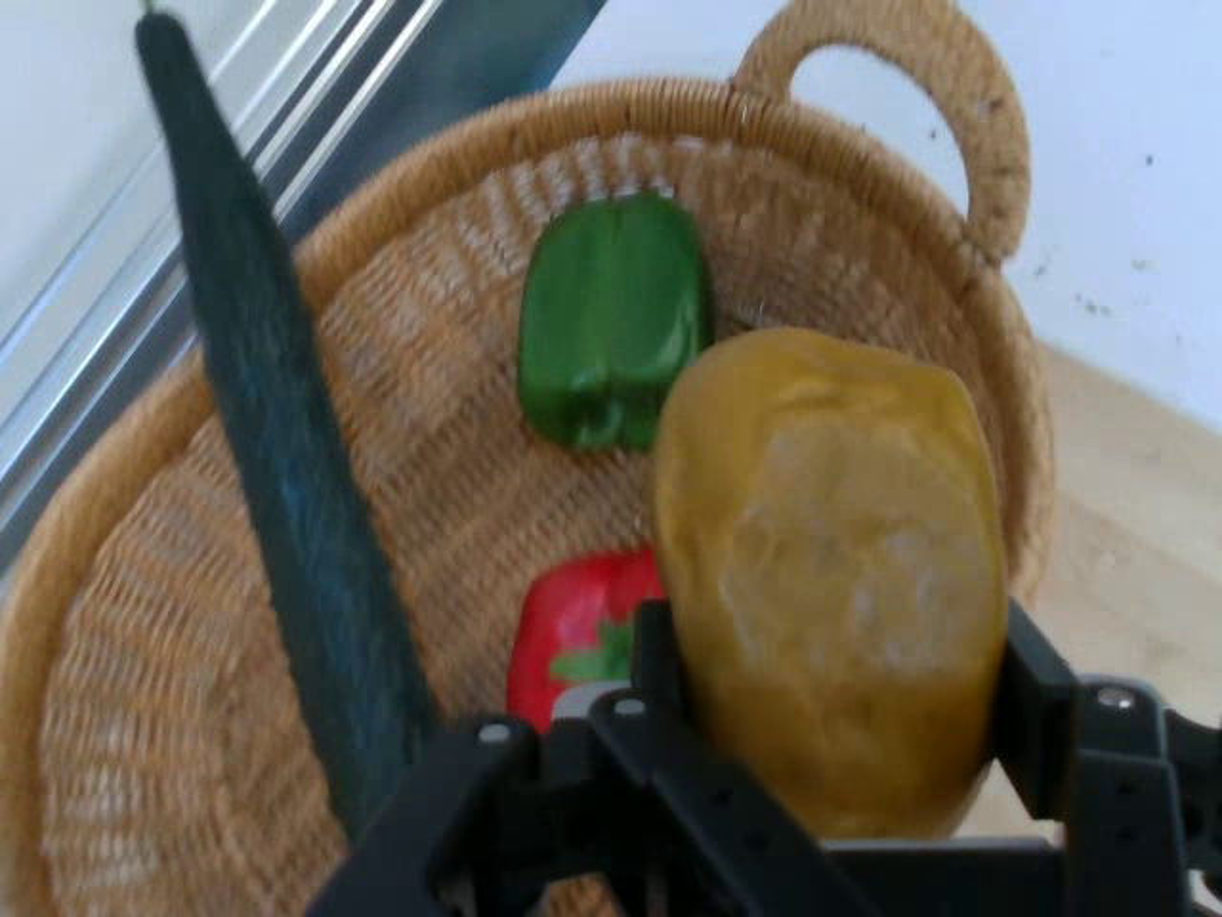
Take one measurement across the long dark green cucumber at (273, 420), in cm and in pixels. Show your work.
Actual size ≈ 3.3 cm
Endpoints: (226, 436), (330, 403)
Size in pixels = √((330 - 226)² + (436 - 403)²) = 109 px
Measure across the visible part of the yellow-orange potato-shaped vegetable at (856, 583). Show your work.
Actual size ≈ 4.5 cm
Endpoints: (665, 583), (1005, 583)
Size in pixels = 1005 - 665 = 340 px
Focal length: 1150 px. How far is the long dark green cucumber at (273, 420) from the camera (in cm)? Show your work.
Depth = focal length · actual size / size in pixels = 1150 · 3.3 / 109 = 34.8 cm
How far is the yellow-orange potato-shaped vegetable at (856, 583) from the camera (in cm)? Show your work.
Depth = focal length · actual size / size in pixels = 1150 · 4.5 / 340 = 15.2 cm
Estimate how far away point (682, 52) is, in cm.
52.0
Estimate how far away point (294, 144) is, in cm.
58.9
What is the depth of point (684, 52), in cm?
52.0
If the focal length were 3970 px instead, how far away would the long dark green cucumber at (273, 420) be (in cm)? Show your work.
Depth = focal length · actual size / size in pixels = 3970 · 3.3 / 109 = 120.2 cm
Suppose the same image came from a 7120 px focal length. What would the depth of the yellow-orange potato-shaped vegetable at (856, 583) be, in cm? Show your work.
Depth = focal length · actual size / size in pixels = 7120 · 4.5 / 340 = 94.2 cm
